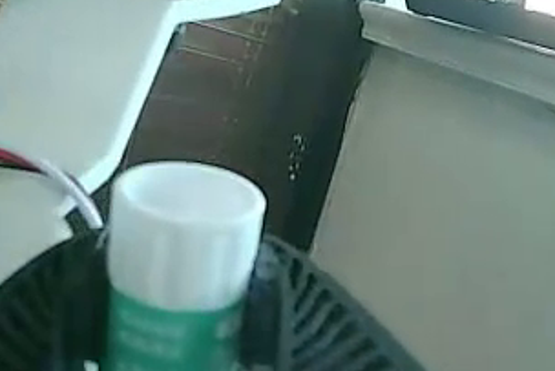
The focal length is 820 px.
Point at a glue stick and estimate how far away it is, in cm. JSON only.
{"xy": [170, 362], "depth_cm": 11.2}
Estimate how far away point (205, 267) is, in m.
0.109
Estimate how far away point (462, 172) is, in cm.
58.4
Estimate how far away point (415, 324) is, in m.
0.609
